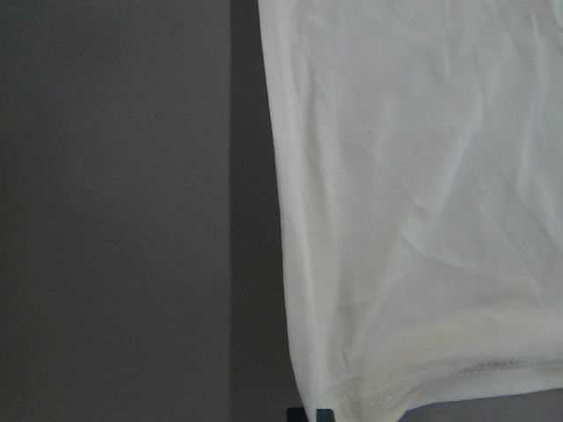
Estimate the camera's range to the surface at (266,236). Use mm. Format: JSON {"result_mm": 191}
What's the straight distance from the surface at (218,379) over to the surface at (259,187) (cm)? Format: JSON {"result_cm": 9.0}
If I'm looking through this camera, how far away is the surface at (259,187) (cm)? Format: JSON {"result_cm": 19.1}
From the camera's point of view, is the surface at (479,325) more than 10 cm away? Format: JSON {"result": true}
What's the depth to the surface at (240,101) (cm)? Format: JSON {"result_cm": 18.9}
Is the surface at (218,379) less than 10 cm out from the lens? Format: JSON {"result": false}
